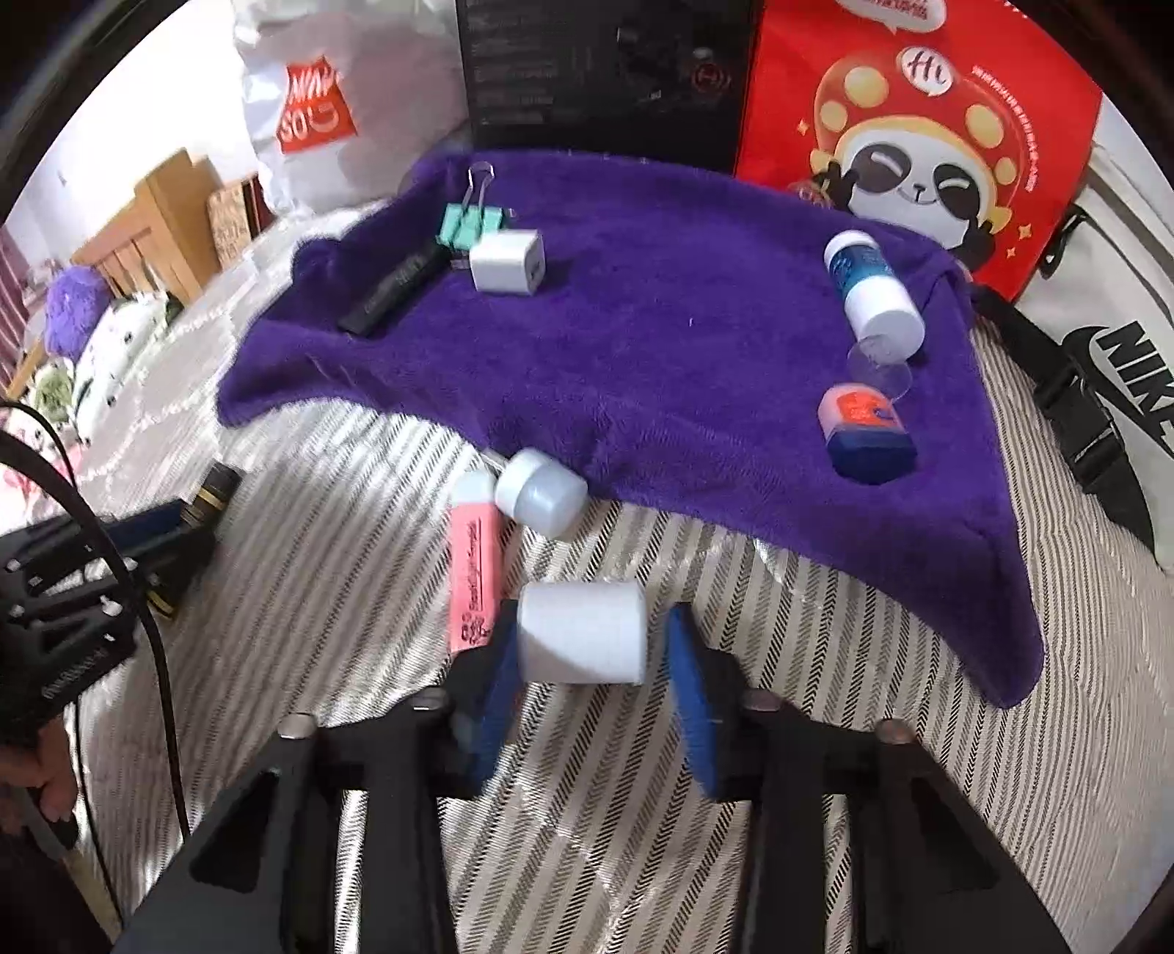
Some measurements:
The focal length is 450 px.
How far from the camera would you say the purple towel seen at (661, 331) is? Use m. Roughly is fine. The camera is 0.19 meters from the purple towel seen at (661, 331).
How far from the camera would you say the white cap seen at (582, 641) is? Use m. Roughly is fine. The camera is 0.10 meters from the white cap seen at (582, 641).
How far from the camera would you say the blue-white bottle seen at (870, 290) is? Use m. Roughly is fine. The camera is 0.16 meters from the blue-white bottle seen at (870, 290).
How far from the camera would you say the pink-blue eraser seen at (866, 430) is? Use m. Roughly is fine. The camera is 0.14 meters from the pink-blue eraser seen at (866, 430).
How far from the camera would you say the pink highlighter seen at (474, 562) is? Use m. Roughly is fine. The camera is 0.13 meters from the pink highlighter seen at (474, 562).
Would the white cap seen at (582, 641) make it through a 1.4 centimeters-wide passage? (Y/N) N.
